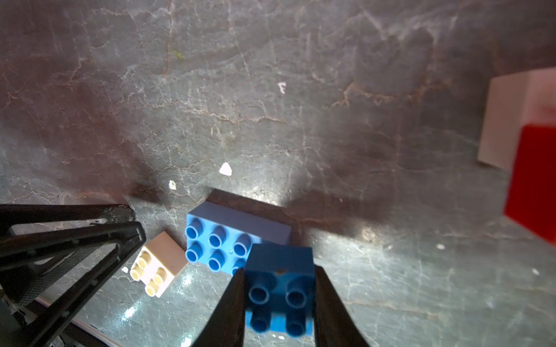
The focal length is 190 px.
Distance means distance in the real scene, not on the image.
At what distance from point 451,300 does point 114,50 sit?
0.818 feet

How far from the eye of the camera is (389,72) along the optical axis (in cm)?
8.9

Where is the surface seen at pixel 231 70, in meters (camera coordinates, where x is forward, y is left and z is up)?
(0.111, 0.024, 0.052)

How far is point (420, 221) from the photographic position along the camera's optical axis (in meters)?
0.101

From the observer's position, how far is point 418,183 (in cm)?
9.7

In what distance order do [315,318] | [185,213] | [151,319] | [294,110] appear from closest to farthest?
[315,318]
[294,110]
[185,213]
[151,319]

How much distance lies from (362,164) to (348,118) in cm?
2.3

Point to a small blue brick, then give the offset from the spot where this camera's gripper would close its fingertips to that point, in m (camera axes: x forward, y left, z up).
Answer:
(279, 289), offset (-0.008, -0.002, 0.001)

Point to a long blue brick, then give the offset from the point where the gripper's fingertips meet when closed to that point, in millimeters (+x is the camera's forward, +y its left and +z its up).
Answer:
(228, 234), offset (21, 28, 15)

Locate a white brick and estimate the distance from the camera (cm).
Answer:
(156,264), 14.3 cm

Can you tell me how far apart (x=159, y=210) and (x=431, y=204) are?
0.181 meters

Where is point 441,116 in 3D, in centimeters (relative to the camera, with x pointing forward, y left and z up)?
(8.8, -7.5, 2.3)

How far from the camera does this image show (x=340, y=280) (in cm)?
12.3

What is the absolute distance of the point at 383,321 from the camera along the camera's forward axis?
0.399ft

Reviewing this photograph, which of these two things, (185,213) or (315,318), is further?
(185,213)

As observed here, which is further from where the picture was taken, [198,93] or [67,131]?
[67,131]

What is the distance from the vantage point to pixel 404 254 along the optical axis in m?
0.108

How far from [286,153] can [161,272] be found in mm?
122

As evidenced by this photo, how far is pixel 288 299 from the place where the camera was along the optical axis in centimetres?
8.5

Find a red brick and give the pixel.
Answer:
(532, 180)

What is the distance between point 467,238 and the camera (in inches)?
3.81
